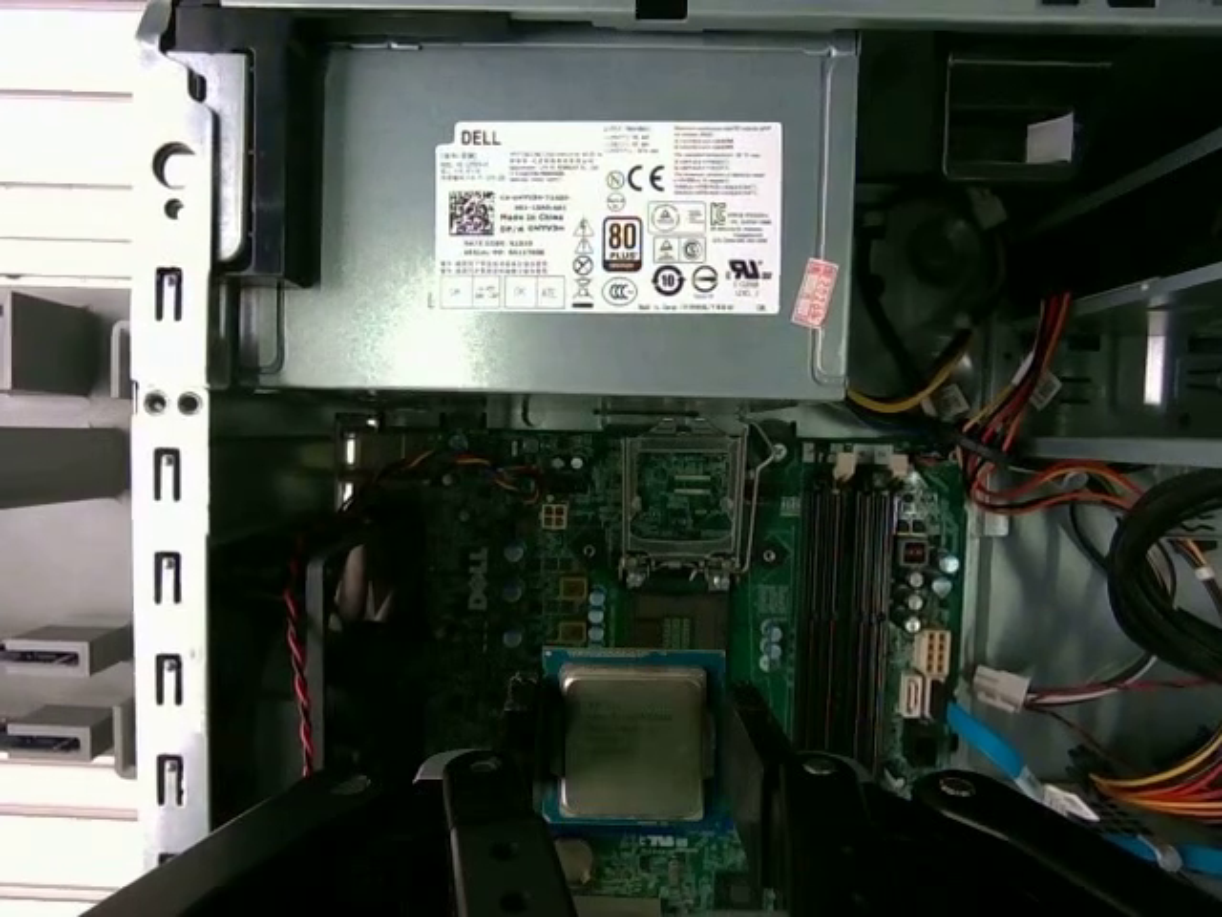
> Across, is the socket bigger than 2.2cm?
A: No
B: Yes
B
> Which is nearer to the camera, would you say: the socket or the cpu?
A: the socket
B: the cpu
B
